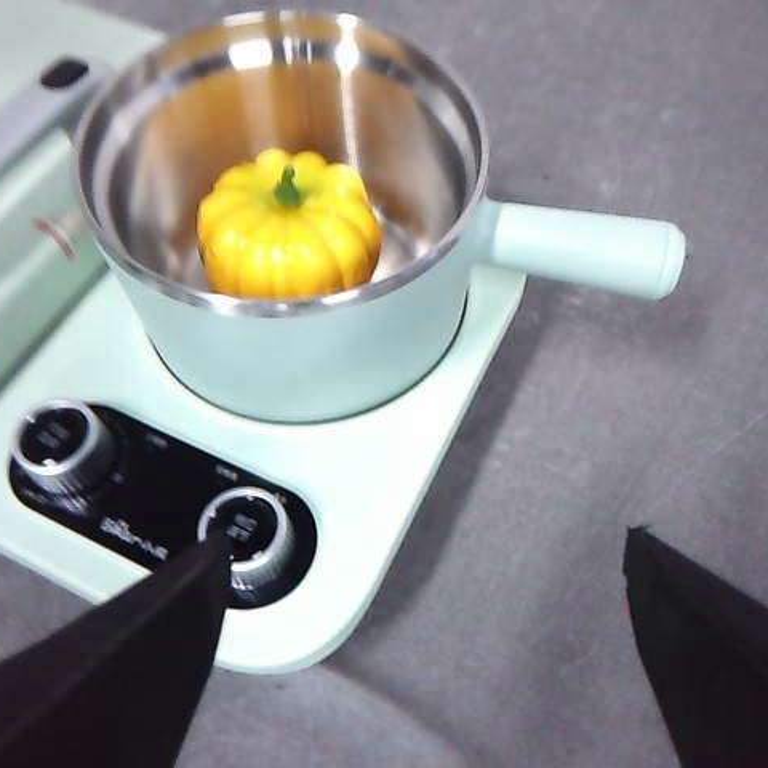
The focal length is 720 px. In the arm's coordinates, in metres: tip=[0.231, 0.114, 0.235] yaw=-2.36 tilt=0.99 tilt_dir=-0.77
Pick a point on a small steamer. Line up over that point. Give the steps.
Small steamer: at (309, 343)
Where the gripper would land: (436, 753)
Gap right in the image ≈ -0.045 m
Gap up in the image ≈ 0.114 m
Image right, in the arm's axes = (cos(yaw), sin(yaw)) = (cos(-2.36), sin(-2.36)) = (-0.710, -0.704)
Image up, in the arm's axes = (-sin(yaw), cos(yaw)) = (0.704, -0.710)
Move = gap right × image right + gap up × image up = -0.045 × (-0.710, -0.704) + 0.114 × (0.704, -0.710) = (0.112, -0.049) m
New position = tip + move = (0.231, 0.114) + (0.112, -0.049) = (0.343, 0.065) m
Distance to move = √(0.112² + (-0.049)²) = 0.122 m
Already lined up (within 0.02 m)? 0.122 ≥ 0.02, so no
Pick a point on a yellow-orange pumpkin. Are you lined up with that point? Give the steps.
Yellow-orange pumpkin: at (288, 224)
Where the gripper would land: (436, 753)
Gap right in the image ≈ -0.061 m
Gap up in the image ≈ 0.180 m
Image right, in the arm's axes = (cos(yaw), sin(yaw)) = (cos(-2.36), sin(-2.36)) = (-0.710, -0.704)
Image up, in the arm's axes = (-sin(yaw), cos(yaw)) = (0.704, -0.710)
Move = gap right × image right + gap up × image up = -0.061 × (-0.710, -0.704) + 0.180 × (0.704, -0.710) = (0.170, -0.085) m
New position = tip + move = (0.231, 0.114) + (0.170, -0.085) = (0.401, 0.029) m
Distance to move = √(0.170² + (-0.085)²) = 0.190 m
Lined up (within 0.02 m)? 0.190 ≥ 0.02, so no
